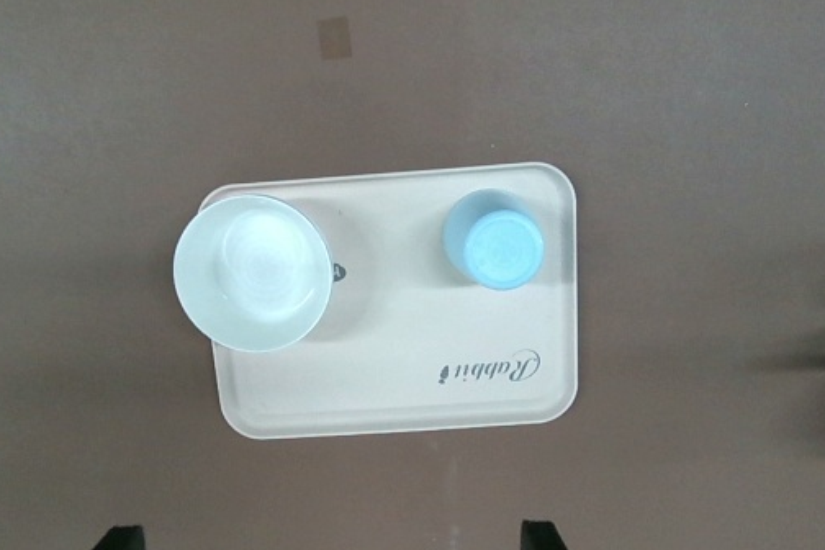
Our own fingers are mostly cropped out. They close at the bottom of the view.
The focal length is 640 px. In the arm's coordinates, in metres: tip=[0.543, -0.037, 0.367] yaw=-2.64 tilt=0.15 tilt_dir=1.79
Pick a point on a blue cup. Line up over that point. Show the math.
Blue cup: pixel (493, 238)
Going straight down, the gripper lands at: (382, 266)
Offset right in the picture ≈ 0.079 m
Offset up in the picture ≈ 0.035 m
Picture right, in the arm's axes = (cos(yaw), sin(yaw)) = (cos(-2.64), sin(-2.64)) = (-0.877, -0.481)
Picture up, in the arm's axes = (-sin(yaw), cos(yaw)) = (0.481, -0.877)
Move = offset right × picture right + offset up × picture up = 0.079 × (-0.877, -0.481) + 0.035 × (0.481, -0.877) = (-0.052, -0.069) m
Target = tip + move = (0.543, -0.037) + (-0.052, -0.069) = (0.491, -0.106) m
Distance to move = √((-0.052)² + (-0.069)²) = 0.086 m
Lined up before moving (within 0.02 m)? 0.086 ≥ 0.02, so no
